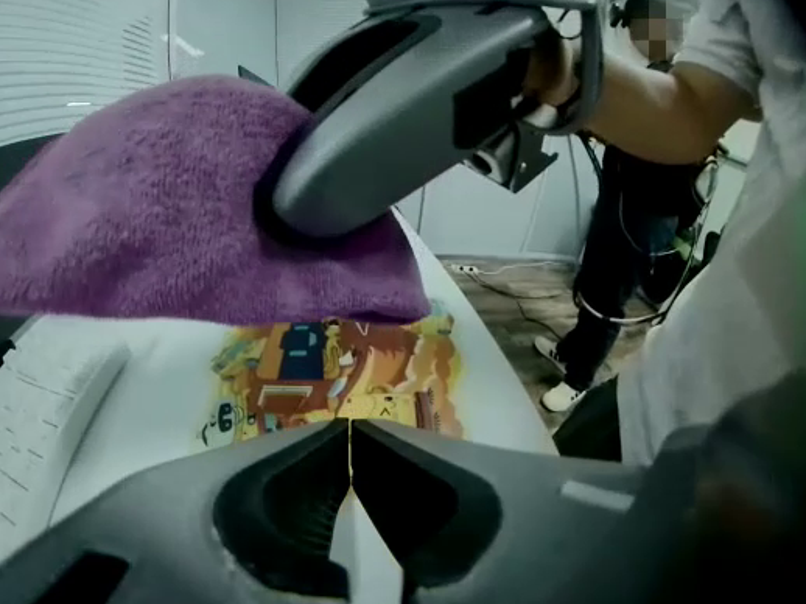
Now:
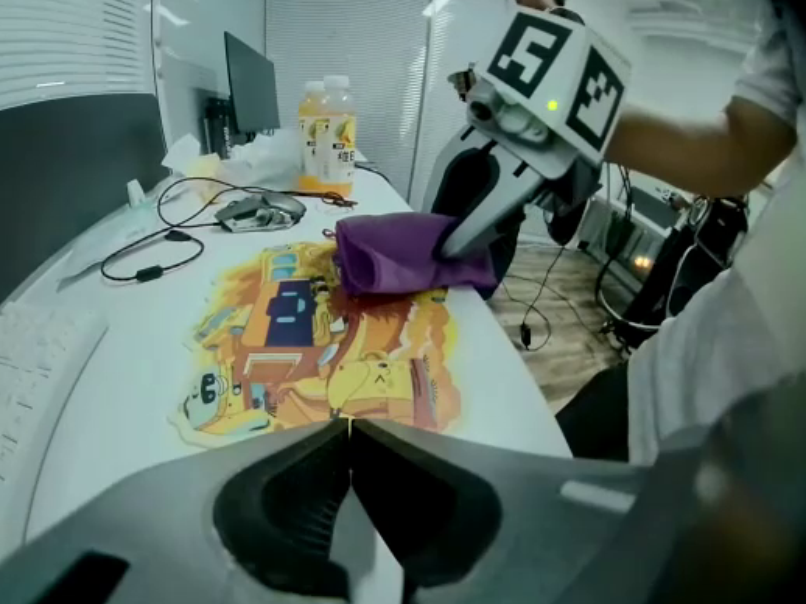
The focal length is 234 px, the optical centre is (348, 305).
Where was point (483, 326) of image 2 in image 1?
[488, 358]
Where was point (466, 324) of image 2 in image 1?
[470, 357]
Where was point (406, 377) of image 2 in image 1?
[411, 410]
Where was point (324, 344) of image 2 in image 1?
[333, 378]
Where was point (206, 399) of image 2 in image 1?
[223, 427]
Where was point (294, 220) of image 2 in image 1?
hidden
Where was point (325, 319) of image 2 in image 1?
[335, 353]
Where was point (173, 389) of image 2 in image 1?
[192, 417]
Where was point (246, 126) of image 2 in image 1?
hidden
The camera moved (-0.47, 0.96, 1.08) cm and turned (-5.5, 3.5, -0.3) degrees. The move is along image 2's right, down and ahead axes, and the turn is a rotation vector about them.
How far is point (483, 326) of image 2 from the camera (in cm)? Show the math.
Same point in image 1: (488, 358)
Lens distortion: too large to triangulate
Depth by eye ≈ 17.0 cm
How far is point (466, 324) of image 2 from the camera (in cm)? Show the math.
Same point in image 1: (470, 357)
Lens distortion: too large to triangulate
Depth by eye ≈ 17.1 cm
